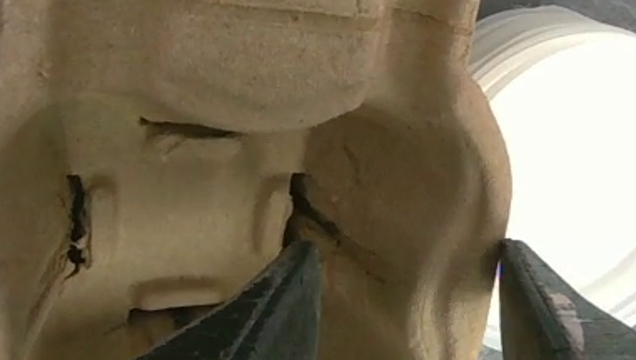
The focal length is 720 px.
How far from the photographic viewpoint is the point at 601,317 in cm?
9.6

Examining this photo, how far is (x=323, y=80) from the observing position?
108mm

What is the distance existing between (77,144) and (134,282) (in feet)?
0.10

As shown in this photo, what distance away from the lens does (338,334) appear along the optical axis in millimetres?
143

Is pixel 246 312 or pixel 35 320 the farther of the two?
pixel 35 320

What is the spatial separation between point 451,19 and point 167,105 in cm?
4.4

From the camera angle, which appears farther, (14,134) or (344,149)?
(344,149)

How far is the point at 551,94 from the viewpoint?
0.578 ft

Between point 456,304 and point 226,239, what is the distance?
0.05 meters

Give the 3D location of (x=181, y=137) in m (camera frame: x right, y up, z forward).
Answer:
(-0.026, 0.008, 0.143)

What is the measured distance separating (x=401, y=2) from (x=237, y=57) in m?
0.03

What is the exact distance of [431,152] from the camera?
4.84 inches

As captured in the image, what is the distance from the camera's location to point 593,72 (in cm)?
17.6

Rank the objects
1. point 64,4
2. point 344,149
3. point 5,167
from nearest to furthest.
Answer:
point 64,4
point 5,167
point 344,149

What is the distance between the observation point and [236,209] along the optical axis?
15.2cm

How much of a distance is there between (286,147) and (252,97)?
4.3cm

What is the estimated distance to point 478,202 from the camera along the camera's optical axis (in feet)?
0.40

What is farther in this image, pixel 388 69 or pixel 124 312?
pixel 124 312

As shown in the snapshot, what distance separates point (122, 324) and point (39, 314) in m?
0.02

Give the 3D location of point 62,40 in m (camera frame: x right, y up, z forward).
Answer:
(-0.034, 0.019, 0.102)

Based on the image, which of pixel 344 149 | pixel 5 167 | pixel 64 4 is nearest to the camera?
pixel 64 4

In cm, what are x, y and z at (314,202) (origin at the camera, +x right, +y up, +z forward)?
(0.0, -0.4, 14.9)

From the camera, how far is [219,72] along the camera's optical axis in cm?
10.3
